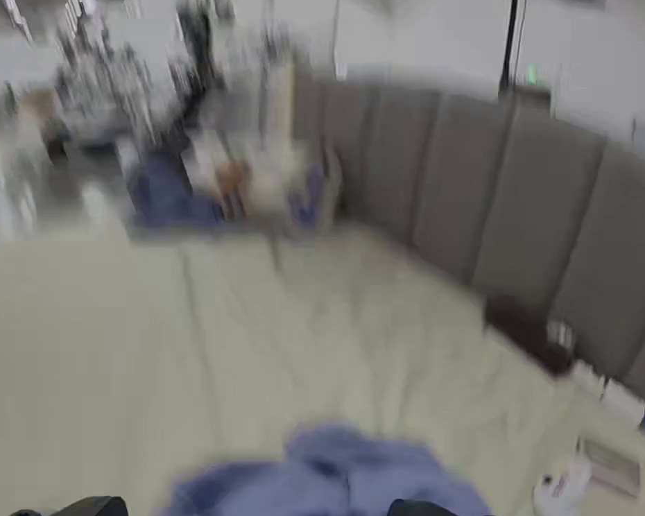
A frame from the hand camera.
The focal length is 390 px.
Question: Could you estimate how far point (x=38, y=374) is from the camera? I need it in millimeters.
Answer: 376

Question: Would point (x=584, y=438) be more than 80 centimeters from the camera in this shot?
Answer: nope

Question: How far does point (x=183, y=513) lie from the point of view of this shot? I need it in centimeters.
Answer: 26.4

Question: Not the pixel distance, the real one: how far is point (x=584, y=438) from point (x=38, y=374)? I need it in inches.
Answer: 27.9

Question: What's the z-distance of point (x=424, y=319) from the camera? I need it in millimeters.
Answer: 619

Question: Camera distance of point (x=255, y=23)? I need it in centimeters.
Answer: 316.2

